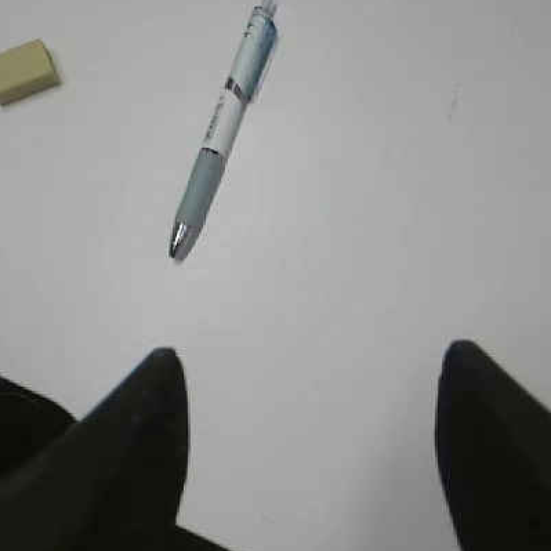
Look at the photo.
- Moving forward 10 cm along where it's aimed, does the hand stay short of the eraser? Return a boolean.
- True
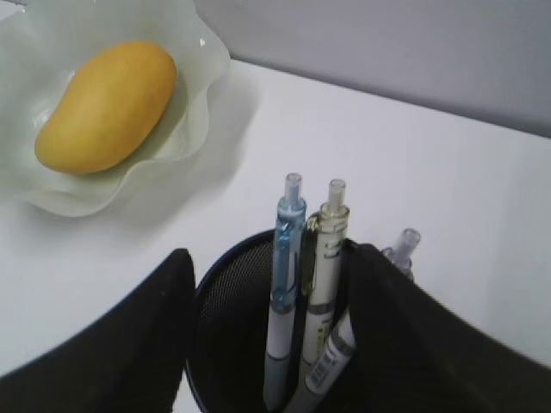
- Moving forward 40 cm along where it's aimed, does the hand stay short of the mango? Return a boolean.
- False
